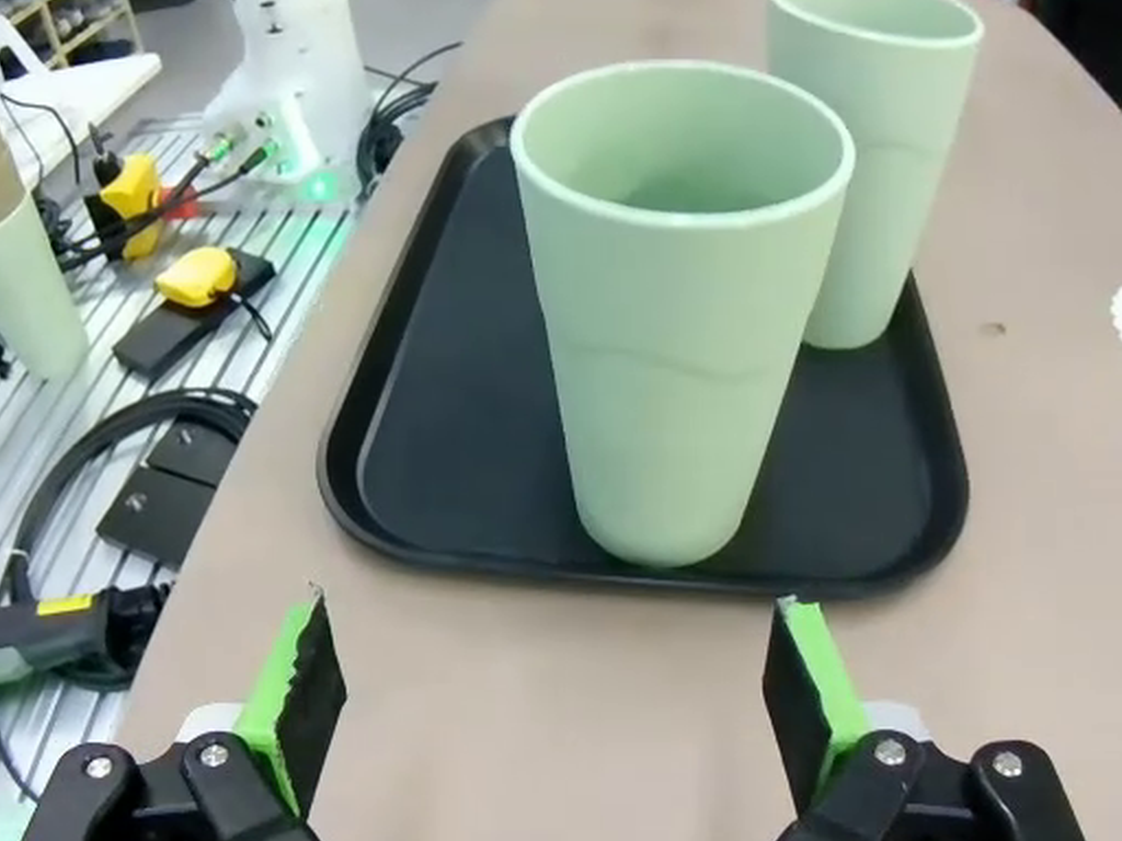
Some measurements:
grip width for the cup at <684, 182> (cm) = 7.3
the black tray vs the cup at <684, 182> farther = black tray
